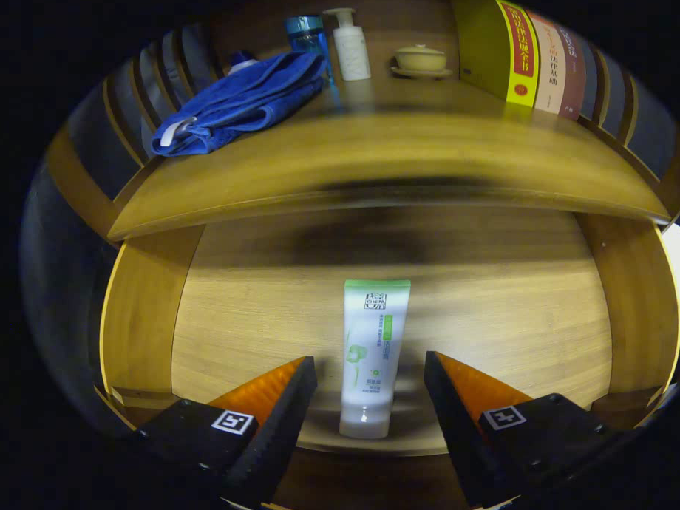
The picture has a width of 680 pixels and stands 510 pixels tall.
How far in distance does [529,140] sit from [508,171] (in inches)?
2.60

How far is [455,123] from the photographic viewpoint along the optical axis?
5.37 inches

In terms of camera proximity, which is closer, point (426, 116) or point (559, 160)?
point (559, 160)

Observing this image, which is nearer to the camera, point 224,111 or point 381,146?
point 381,146

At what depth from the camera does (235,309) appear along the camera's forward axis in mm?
216

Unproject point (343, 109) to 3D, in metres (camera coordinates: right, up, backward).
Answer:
(-0.002, 0.150, -0.181)

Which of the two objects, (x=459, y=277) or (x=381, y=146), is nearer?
(x=381, y=146)

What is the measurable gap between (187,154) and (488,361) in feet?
1.217

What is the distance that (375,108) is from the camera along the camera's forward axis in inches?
6.78

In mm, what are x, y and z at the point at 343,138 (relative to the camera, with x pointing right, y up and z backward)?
(0, 88, -144)

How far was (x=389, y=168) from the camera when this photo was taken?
0.114m

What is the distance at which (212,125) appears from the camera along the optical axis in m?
0.160

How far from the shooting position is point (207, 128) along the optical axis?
163 millimetres

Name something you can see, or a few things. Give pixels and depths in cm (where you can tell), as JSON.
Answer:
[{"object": "small lidded bowl", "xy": [420, 60]}, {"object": "blue towel", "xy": [246, 102], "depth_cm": 15.6}, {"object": "drawer", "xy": [519, 316], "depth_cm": 15.1}, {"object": "blue bottle", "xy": [307, 34]}, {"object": "white pump bottle", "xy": [350, 44]}]

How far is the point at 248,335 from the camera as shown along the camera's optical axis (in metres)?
0.198

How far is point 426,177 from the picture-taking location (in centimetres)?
10.6

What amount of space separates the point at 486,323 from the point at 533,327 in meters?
0.045

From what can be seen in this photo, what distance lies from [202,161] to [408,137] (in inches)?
6.96
